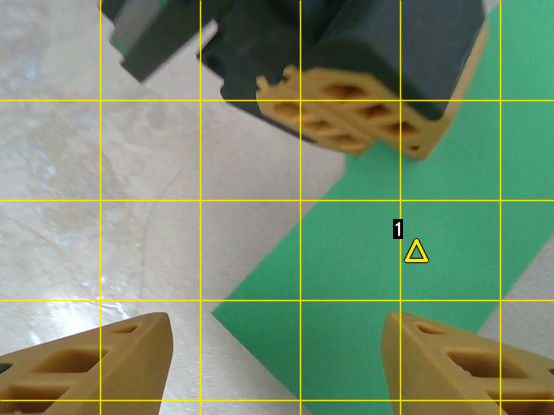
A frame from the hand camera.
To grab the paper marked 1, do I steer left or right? Looks like right.
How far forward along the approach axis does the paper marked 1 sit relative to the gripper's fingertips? 2.5 cm along the approach axis.
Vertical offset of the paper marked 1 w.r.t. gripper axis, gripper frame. Looks like 0.9 cm up.
